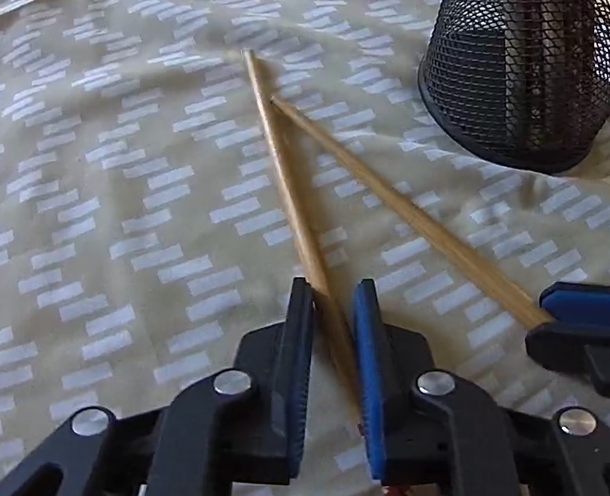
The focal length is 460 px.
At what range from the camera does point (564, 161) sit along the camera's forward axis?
0.498ft

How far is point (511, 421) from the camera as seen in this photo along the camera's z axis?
77 millimetres

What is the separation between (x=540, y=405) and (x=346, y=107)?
12.2 cm

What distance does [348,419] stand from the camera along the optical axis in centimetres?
11.7

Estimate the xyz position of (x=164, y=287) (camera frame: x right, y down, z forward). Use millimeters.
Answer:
(-41, 12, 132)

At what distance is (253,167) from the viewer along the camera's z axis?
153 mm

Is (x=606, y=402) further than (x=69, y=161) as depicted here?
No

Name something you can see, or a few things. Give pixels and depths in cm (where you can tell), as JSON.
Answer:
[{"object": "yellow-green patterned cloth", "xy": [116, 113], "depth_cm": 16.1}, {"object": "black mesh holder", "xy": [552, 23]}]

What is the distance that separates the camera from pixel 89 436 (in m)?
0.07

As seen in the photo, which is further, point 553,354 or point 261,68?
point 261,68

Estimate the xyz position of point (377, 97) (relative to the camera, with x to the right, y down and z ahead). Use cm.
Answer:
(2.8, -5.7, 16.9)

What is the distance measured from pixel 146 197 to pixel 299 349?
0.08 metres

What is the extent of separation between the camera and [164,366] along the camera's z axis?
0.12 meters

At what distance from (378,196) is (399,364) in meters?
0.07

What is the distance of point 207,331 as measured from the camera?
127mm

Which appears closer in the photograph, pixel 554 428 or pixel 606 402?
pixel 554 428

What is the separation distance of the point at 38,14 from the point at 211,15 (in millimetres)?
95

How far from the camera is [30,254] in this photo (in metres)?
0.13
